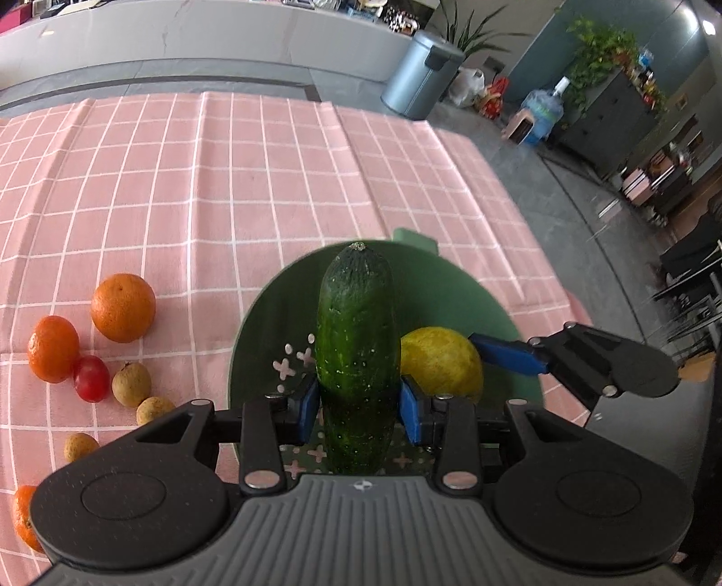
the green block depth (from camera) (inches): Not in this picture
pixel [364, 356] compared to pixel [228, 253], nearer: pixel [364, 356]
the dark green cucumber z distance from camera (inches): 4
